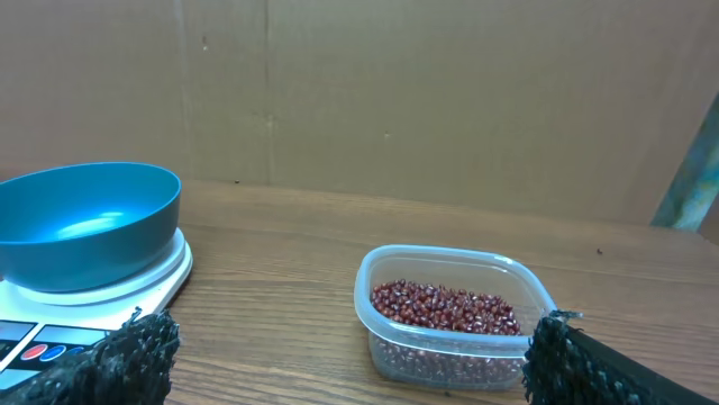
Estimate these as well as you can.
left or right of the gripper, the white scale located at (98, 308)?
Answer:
It's left for the white scale located at (98, 308).
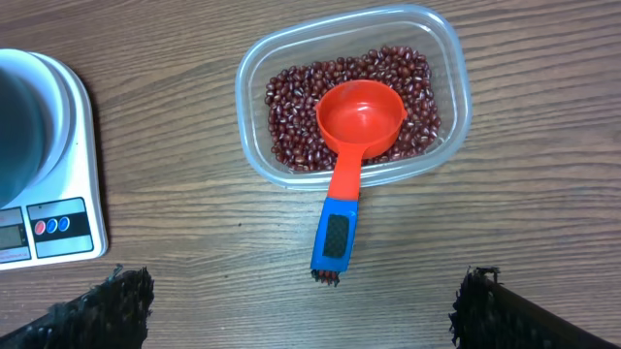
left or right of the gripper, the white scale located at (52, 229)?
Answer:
It's left for the white scale located at (52, 229).
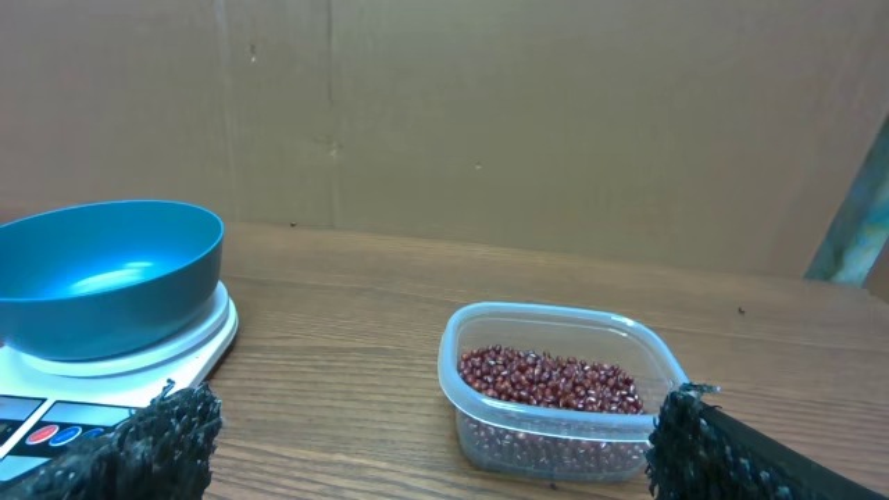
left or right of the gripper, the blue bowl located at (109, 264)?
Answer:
It's left for the blue bowl located at (109, 264).
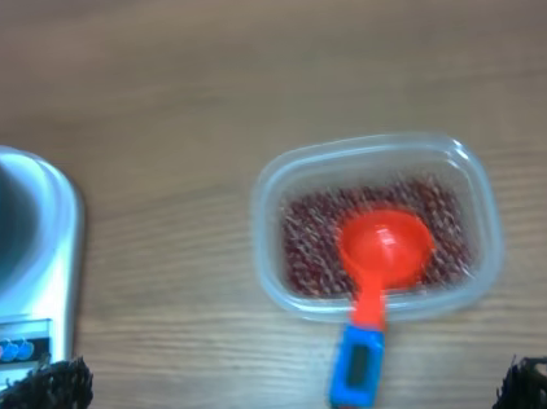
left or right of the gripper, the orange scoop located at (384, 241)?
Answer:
It's right for the orange scoop located at (384, 241).
